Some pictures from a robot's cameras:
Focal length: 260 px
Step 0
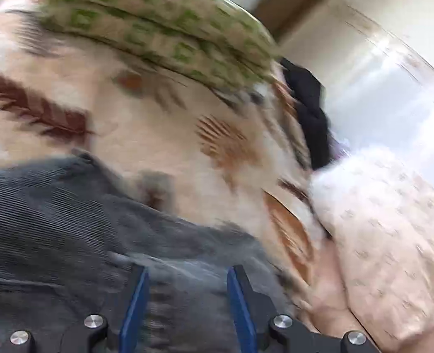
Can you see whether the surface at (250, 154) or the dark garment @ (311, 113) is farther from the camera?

dark garment @ (311, 113)

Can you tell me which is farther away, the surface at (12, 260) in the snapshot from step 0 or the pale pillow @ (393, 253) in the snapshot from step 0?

pale pillow @ (393, 253) in the snapshot from step 0

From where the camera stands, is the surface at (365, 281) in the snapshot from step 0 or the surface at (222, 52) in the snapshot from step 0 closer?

surface at (365, 281) in the snapshot from step 0

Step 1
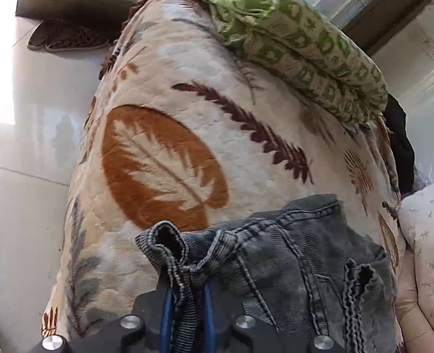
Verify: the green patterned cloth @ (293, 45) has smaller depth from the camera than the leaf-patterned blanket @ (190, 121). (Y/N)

N

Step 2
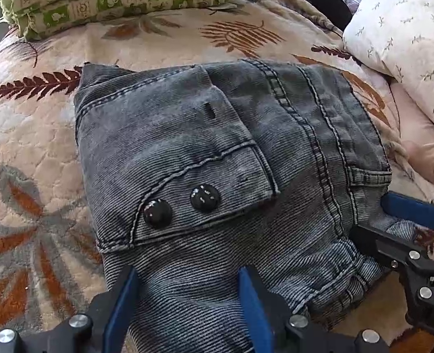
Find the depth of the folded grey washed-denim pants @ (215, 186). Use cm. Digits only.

12.2

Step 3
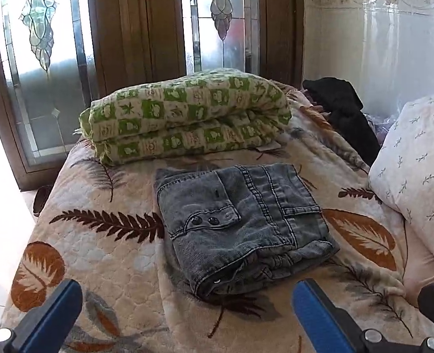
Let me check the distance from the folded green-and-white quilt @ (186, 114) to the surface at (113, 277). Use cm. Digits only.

33.5

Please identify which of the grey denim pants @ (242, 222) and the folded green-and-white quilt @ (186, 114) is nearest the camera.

grey denim pants

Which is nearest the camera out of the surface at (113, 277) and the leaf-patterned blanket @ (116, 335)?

leaf-patterned blanket @ (116, 335)

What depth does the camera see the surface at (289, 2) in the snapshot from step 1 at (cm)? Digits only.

30.9

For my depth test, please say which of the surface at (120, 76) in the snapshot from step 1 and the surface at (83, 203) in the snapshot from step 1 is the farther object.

surface at (120, 76) in the snapshot from step 1

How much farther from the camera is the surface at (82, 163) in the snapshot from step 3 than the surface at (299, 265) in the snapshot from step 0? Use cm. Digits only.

15.8

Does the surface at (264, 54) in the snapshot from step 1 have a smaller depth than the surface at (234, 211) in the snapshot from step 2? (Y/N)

N

